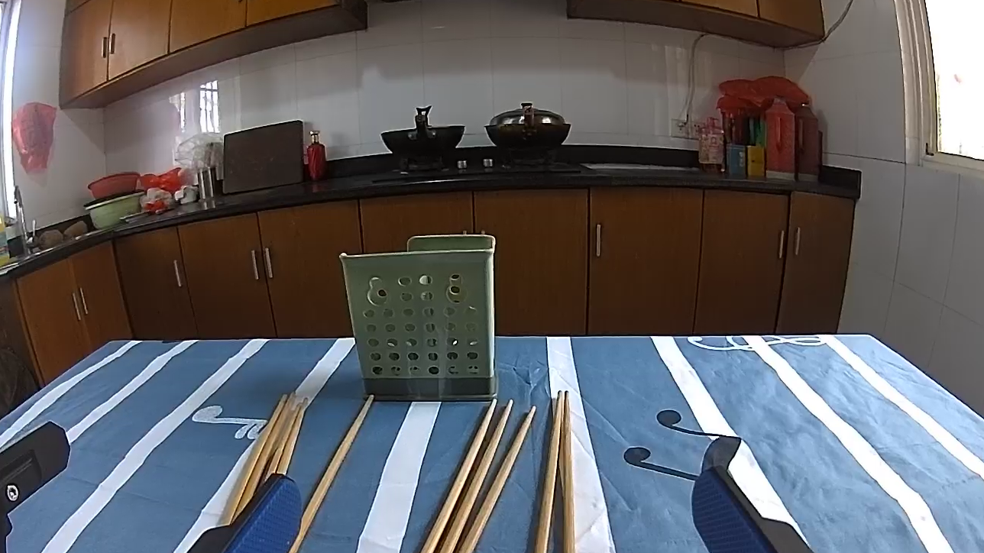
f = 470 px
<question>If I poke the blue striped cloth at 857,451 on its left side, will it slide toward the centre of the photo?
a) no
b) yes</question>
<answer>a</answer>
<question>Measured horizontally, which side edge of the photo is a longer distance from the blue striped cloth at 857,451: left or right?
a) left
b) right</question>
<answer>a</answer>
